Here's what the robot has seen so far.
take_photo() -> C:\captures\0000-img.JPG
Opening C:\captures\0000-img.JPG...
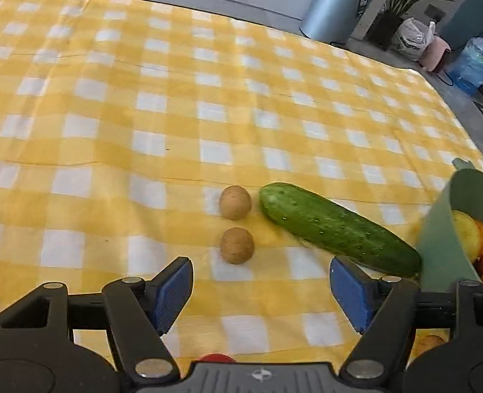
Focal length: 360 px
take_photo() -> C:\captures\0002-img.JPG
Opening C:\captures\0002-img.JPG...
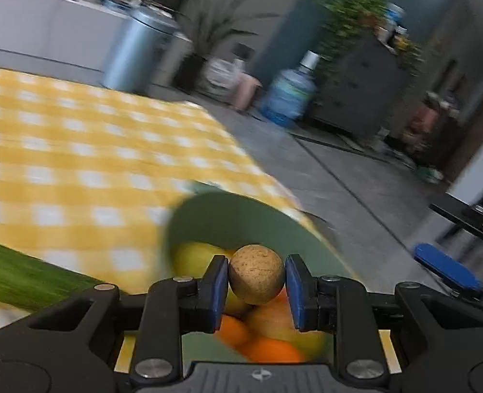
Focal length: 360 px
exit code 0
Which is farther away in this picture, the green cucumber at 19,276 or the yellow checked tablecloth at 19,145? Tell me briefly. Farther: the yellow checked tablecloth
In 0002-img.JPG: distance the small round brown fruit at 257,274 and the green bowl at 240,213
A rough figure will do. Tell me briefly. About 211 mm apart.
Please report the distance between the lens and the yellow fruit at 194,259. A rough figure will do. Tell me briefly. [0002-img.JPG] Around 270 mm.
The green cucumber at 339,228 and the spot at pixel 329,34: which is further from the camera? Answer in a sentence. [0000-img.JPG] That's the spot at pixel 329,34.
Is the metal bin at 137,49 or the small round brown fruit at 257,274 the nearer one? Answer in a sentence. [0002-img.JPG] Pretty sure it's the small round brown fruit.
